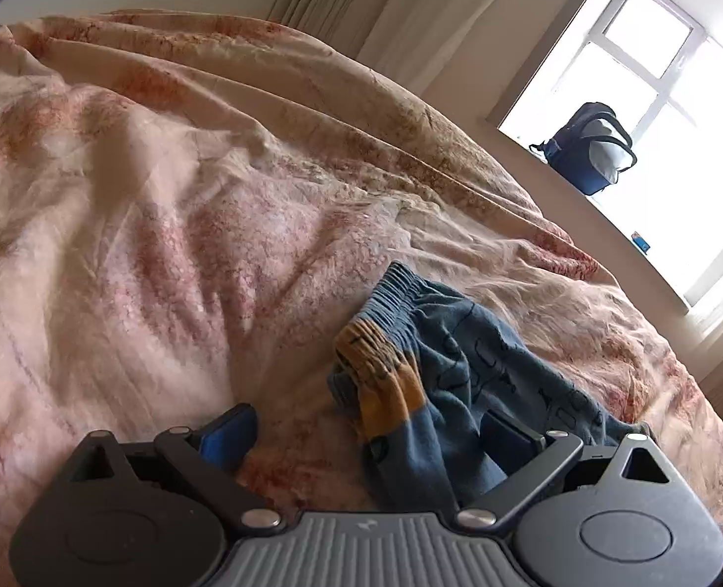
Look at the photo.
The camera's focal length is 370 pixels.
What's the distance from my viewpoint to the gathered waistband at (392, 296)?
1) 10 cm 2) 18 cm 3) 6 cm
2)
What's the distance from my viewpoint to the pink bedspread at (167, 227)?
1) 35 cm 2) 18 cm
2)
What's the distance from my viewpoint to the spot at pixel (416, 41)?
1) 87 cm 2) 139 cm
2)
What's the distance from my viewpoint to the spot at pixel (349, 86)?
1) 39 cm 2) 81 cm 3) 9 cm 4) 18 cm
1)
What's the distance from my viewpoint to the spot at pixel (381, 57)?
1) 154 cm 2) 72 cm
1)
